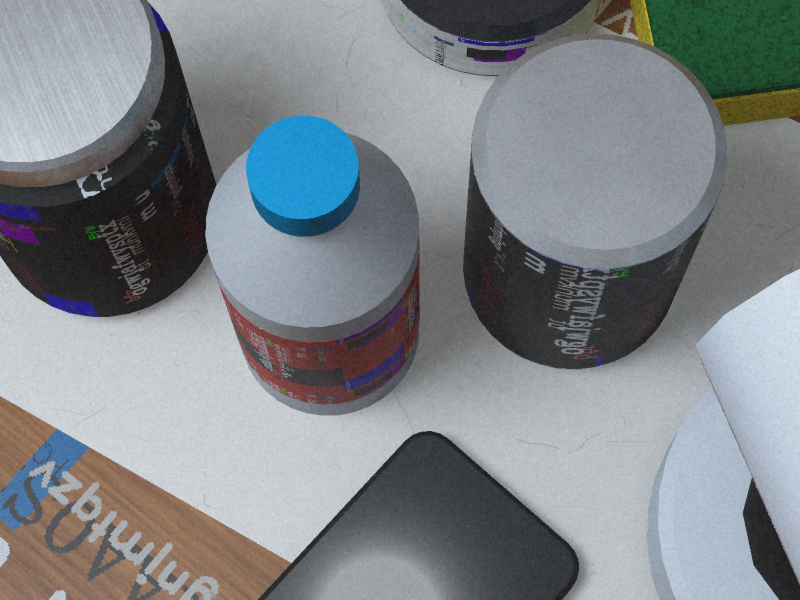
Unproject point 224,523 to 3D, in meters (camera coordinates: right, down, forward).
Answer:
(-0.059, 0.075, 0.555)

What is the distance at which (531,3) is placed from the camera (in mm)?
577

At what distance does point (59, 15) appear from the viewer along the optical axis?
474mm

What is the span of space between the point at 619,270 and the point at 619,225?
0.013m

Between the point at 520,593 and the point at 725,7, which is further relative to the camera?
the point at 725,7

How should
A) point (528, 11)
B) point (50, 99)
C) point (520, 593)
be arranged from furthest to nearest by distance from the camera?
point (528, 11) > point (520, 593) > point (50, 99)

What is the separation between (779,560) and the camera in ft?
1.597

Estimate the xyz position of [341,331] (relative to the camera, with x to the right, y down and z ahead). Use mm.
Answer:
(-17, 9, 481)

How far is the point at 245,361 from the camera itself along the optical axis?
57.3 centimetres

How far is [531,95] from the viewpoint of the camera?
0.483 m

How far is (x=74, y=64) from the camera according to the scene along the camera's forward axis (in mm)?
469

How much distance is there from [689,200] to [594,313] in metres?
0.054

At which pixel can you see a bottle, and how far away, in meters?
(318,265), 0.460 meters

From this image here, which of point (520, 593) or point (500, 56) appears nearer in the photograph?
point (520, 593)

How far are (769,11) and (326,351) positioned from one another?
207mm

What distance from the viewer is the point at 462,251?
0.585 metres

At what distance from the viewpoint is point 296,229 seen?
0.446m

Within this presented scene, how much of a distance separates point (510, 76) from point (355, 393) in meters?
0.123
